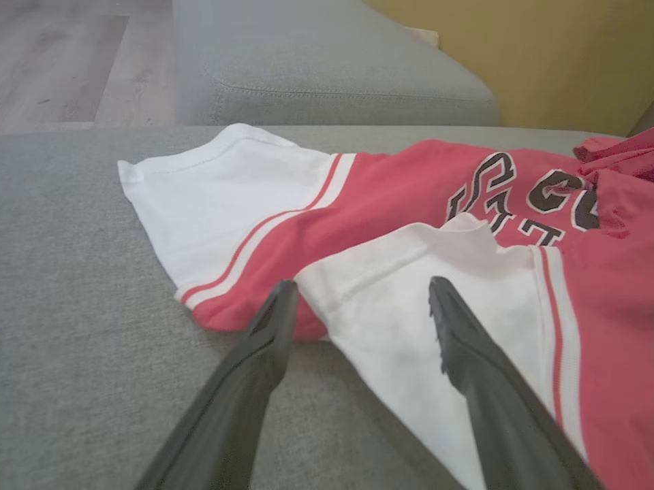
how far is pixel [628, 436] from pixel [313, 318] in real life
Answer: Pixel [628, 436] lies at a distance from pixel [313, 318] of about 12.5 centimeters.
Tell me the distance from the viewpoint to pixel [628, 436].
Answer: The distance between the lens and pixel [628, 436] is 10.5 centimeters.
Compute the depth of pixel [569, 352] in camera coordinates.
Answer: The image puts pixel [569, 352] at a depth of 13.0 centimeters.
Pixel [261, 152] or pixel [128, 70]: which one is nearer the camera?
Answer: Weighing pixel [261, 152] against pixel [128, 70] for camera distance, the nearer is pixel [261, 152].
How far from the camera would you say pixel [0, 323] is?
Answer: In this image, the depth of pixel [0, 323] is roughly 13.5 centimeters.
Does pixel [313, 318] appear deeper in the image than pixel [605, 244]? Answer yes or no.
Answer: no
